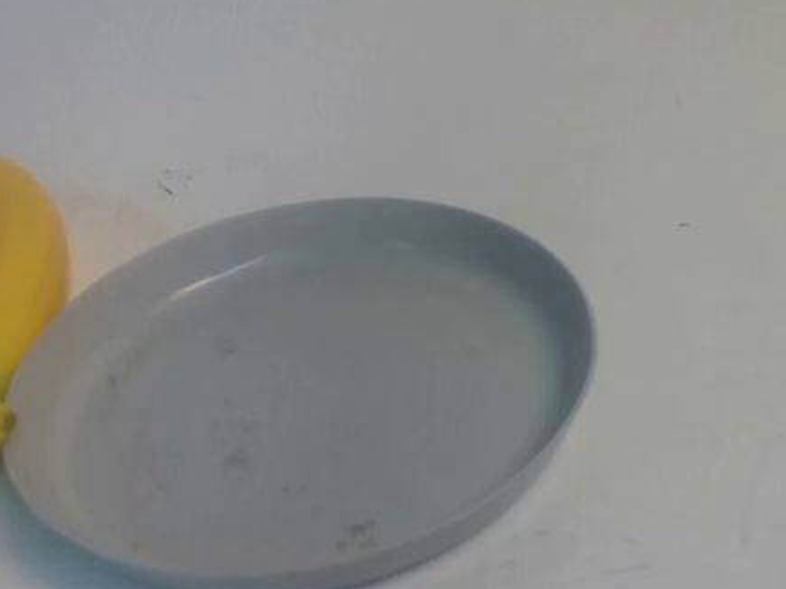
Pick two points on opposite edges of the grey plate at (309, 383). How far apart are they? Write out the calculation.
True size ~ 18.7 cm
Edges: (6, 459), (593, 341)
Size in the image = sqrt((593 - 6)**2 + (459 - 341)**2) = 599 px
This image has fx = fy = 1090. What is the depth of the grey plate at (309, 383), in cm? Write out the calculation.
Depth = focal length * true size / size in the image = 1090 * 18.7 / 599 = 34.0 cm
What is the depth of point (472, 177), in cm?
46.9
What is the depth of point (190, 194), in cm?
48.2
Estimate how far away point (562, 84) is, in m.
0.530
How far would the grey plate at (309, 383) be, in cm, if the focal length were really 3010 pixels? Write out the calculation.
Depth = focal length * true size / size in the image = 3010 * 18.7 / 599 = 94.0 cm
